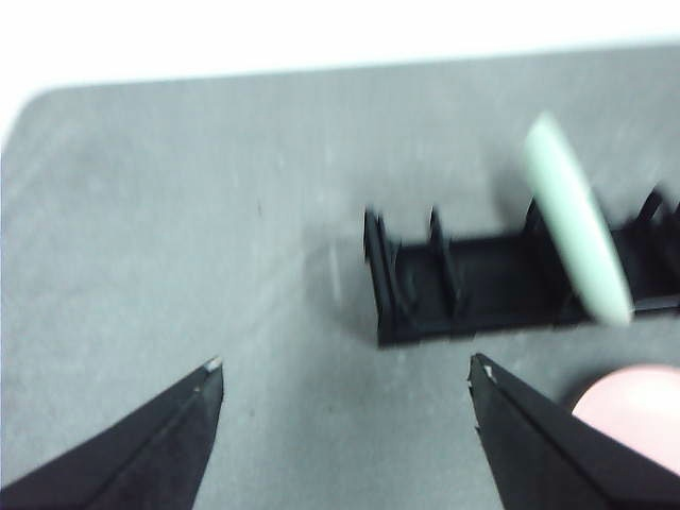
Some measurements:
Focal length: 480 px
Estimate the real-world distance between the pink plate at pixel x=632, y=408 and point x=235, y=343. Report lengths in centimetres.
Point x=235, y=343 lies at a distance from the pink plate at pixel x=632, y=408 of about 37.9 cm.
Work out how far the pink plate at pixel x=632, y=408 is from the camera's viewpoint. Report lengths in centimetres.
The pink plate at pixel x=632, y=408 appears at a camera distance of 44.0 cm.
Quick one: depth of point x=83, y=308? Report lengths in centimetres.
Relative to the camera, point x=83, y=308 sits at a depth of 51.4 cm.
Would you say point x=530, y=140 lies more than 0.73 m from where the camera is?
no
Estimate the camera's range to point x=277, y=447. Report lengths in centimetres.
Point x=277, y=447 appears at a camera distance of 43.0 cm.
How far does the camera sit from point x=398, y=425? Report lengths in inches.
The camera is separated from point x=398, y=425 by 17.3 in.
